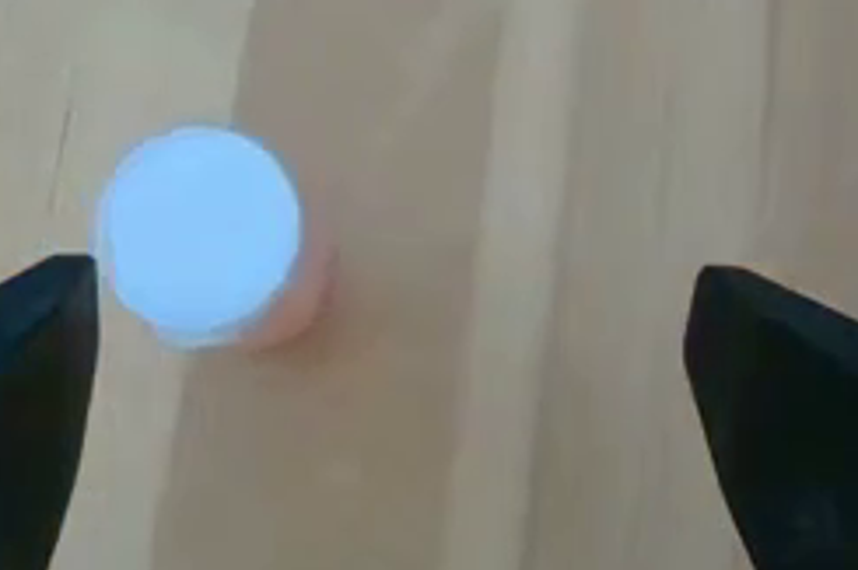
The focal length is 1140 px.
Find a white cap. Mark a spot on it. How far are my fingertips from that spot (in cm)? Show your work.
Where the fingertips would meet: pixel (398, 317), depth ~ 11.0 cm
White cap: pixel (204, 239), depth ~ 14.0 cm
Ahead = object depth - fingertip depth = 14.0 - 11.0 = 3.0 cm
Right of the fingertips ~ -2.1 cm
Down from the fingertips ~ -0.4 cm
Distance = sqrt(ahead**2 + right**2 + down**2) = sqrt(3.0**2 + (-2.1)**2 + (-0.4)**2) = 3.7 cm
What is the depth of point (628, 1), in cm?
20.5
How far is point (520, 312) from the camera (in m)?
0.193
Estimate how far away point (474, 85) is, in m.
0.205
